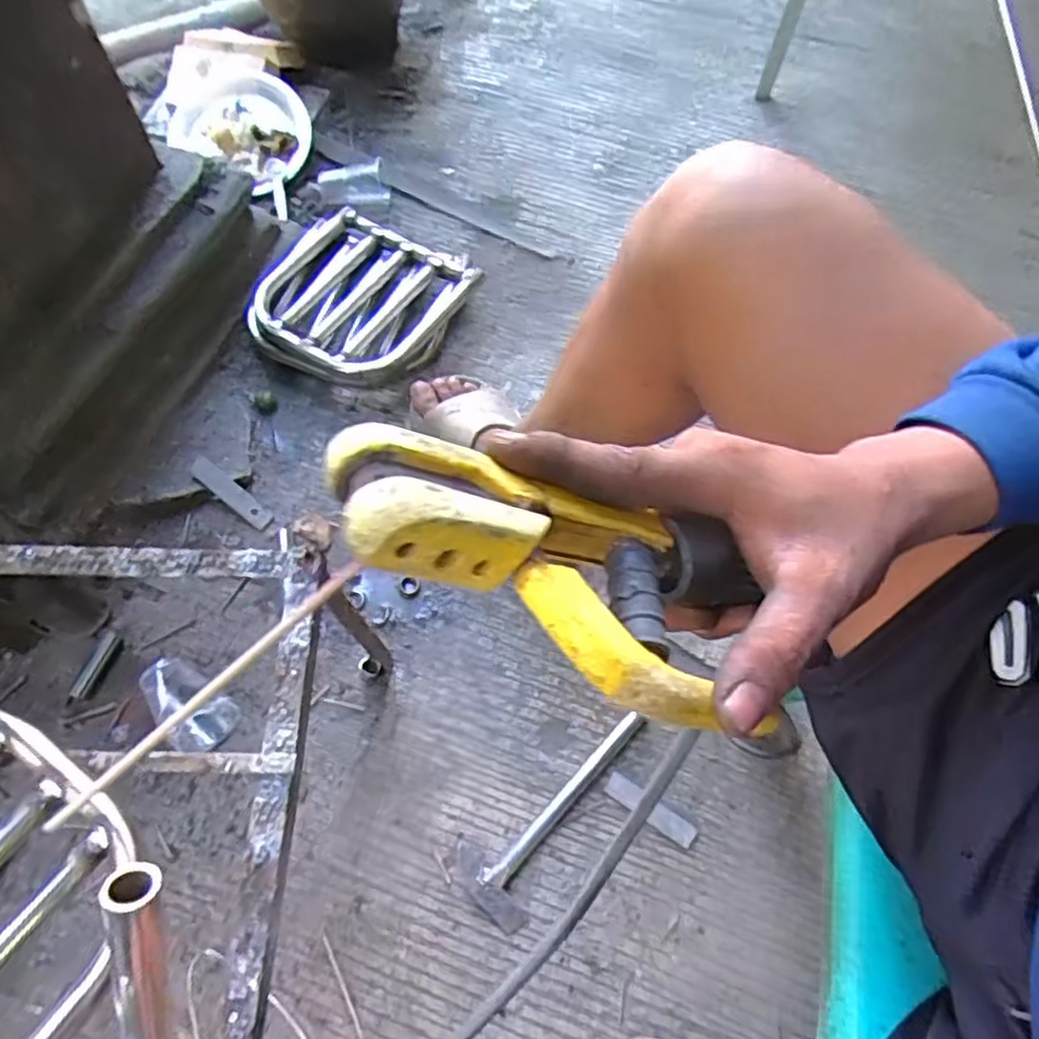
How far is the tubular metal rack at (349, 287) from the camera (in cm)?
98.4
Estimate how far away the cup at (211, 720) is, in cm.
77.0
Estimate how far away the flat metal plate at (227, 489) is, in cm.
88.9
